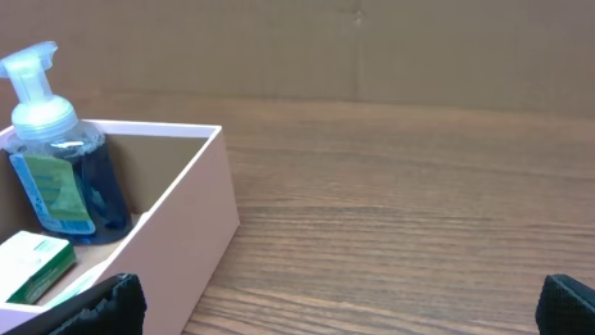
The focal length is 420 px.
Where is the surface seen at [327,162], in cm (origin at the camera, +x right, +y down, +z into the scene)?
(3.7, -0.6, 48.5)

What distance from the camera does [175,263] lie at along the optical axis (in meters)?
0.289

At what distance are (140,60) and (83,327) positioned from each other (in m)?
0.677

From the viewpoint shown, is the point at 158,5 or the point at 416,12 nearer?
the point at 416,12

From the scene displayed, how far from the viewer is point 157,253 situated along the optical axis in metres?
0.266

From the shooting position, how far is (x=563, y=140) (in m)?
0.487

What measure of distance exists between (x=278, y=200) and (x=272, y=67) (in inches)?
10.86

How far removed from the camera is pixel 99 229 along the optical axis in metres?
0.384

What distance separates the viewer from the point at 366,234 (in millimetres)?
377

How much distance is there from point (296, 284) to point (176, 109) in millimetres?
405

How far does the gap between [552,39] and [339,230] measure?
38.6 centimetres

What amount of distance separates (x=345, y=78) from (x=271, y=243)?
1.056 feet

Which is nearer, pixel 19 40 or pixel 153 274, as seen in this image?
pixel 153 274

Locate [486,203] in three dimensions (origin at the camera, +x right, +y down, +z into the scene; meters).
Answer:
(0.188, 0.036, 0.399)

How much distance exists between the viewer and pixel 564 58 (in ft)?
1.675

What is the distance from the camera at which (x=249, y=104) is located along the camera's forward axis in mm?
645

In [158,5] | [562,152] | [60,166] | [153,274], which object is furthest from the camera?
[158,5]

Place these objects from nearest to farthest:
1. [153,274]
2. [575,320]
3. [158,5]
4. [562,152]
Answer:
[575,320] → [153,274] → [562,152] → [158,5]

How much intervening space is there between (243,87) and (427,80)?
0.286 m

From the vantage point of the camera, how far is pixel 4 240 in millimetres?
378

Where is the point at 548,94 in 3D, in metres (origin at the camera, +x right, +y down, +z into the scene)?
(0.348, -0.101, 0.541)

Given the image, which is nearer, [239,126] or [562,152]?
[562,152]

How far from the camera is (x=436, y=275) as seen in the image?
0.328 meters
